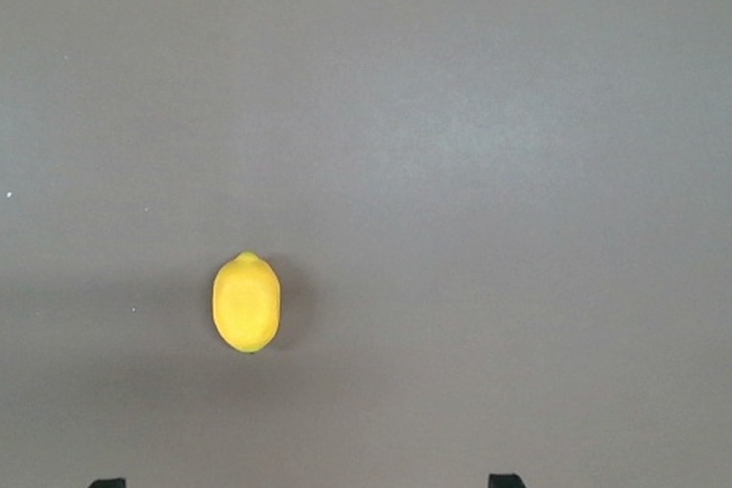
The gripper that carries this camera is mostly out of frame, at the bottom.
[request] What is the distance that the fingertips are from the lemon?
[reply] 0.379 meters
